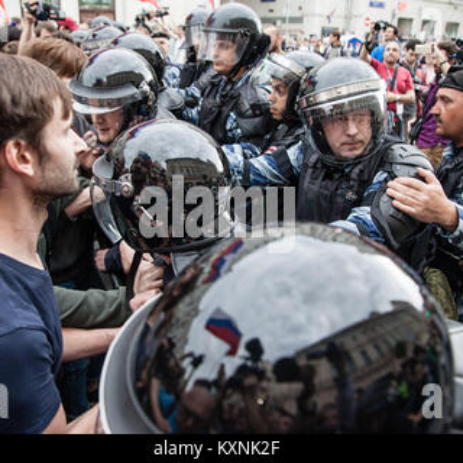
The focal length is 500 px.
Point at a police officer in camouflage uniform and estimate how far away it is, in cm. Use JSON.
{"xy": [342, 155], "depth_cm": 134.7}
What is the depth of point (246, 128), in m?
2.20
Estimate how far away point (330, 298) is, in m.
0.55
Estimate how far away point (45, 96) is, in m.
0.91
